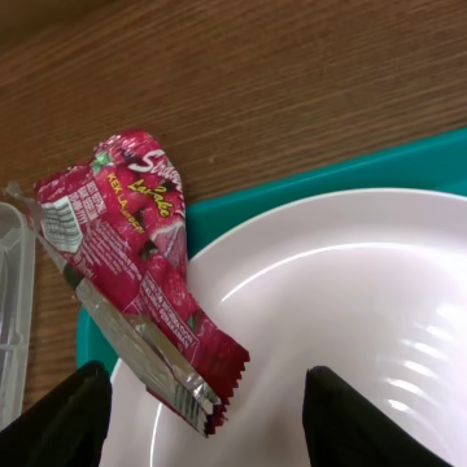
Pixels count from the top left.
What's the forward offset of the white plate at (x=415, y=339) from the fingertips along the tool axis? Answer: Approximately 4.3 cm.
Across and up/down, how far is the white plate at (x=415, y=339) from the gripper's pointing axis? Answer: It's 7.2 cm right and 2.4 cm down in the gripper's frame.
